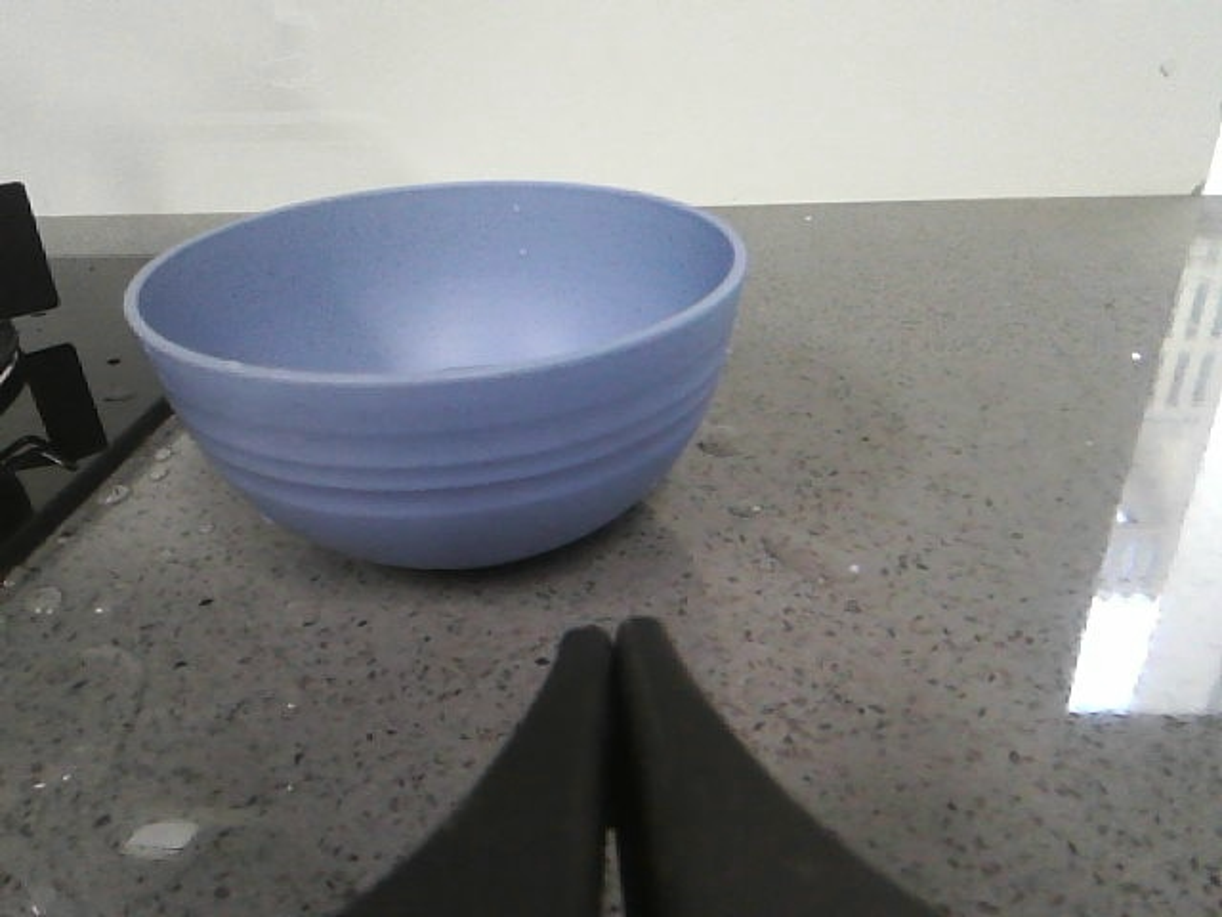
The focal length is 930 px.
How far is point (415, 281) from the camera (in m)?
0.293
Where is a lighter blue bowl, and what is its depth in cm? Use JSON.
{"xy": [396, 402], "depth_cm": 17.3}
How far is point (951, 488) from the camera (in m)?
0.269
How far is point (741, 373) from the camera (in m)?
0.340
